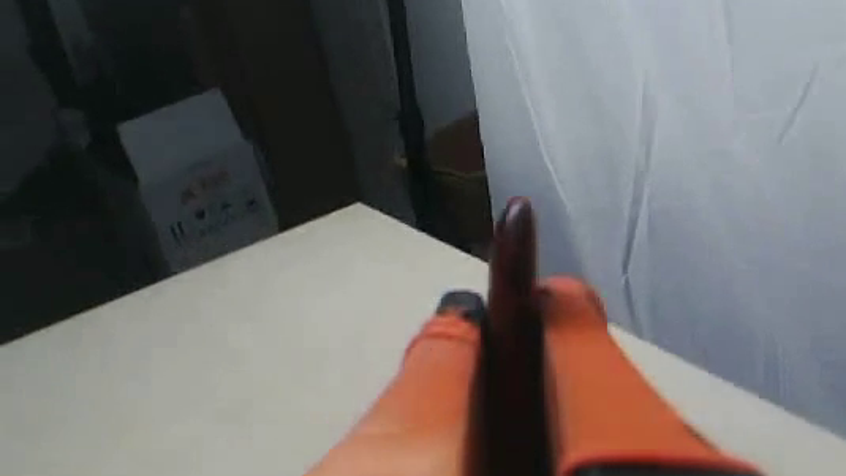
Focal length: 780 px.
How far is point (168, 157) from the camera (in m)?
1.406
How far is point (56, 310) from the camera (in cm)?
152.3
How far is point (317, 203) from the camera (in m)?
1.699
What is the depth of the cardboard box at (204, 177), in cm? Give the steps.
Actual size ≈ 22.3 cm
Opposite edges: (138, 201), (257, 159)
Size in the image = √((257 − 138)² + (201 − 159)²) = 126 px
Distance = focal length × actual size / size in the image = 780 × 22.3 / 126 = 138.0 cm
